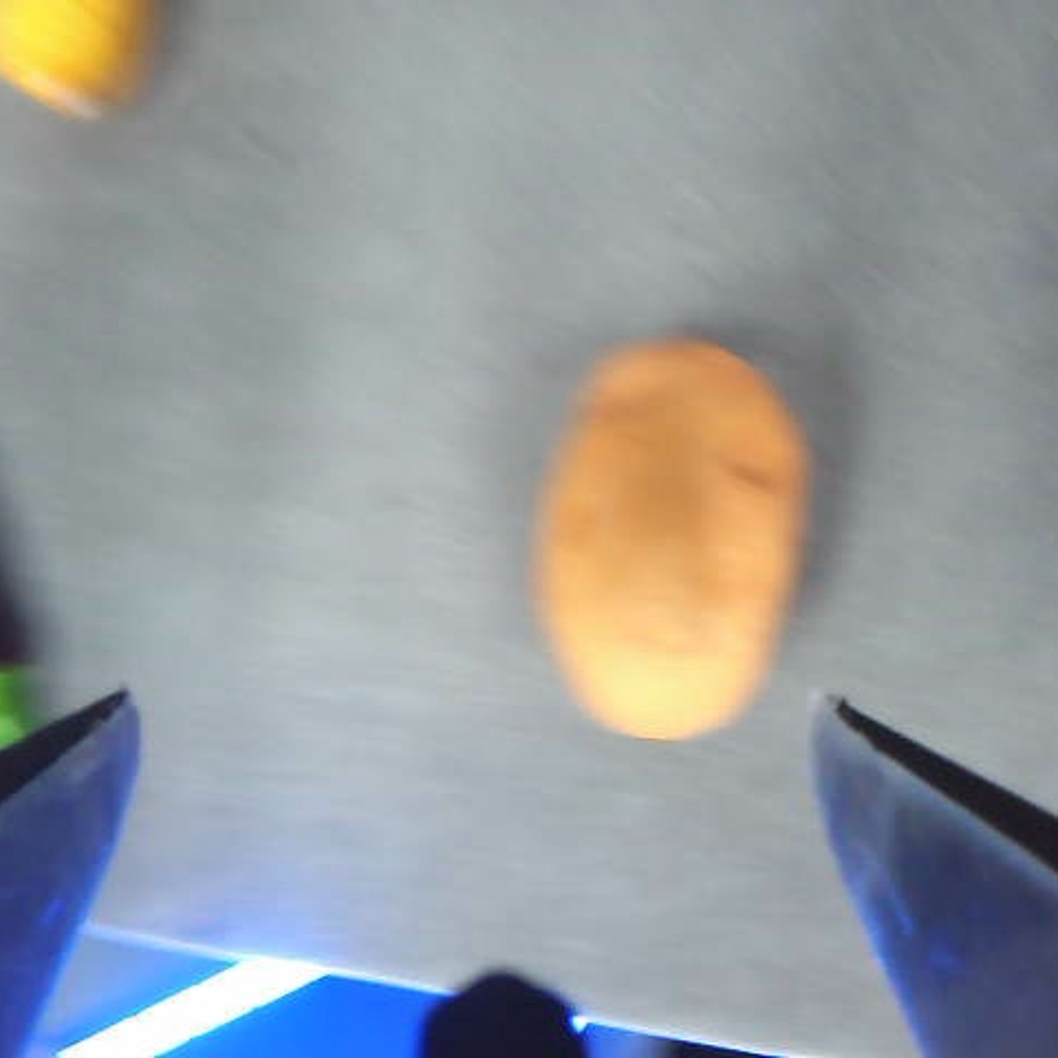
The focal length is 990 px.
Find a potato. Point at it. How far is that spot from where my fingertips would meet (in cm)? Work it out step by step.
Where the fingertips would meet: pixel (488, 717), depth: about 13.4 cm
Potato: pixel (673, 536), depth: about 21.5 cm
Ahead = object depth - fingertip depth = 21.5 - 13.4 = 8.1 cm
Right of the fingertips: about 4.0 cm
Down from the fingertips: about -2.3 cm
Distance = sqrt(ahead^2 + right^2 + down^2) = sqrt(8.1^2 + 4.0^2 + (-2.3)^2) = 9.3 cm
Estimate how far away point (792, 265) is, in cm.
26.9
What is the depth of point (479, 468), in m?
0.294
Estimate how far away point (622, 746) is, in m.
0.276
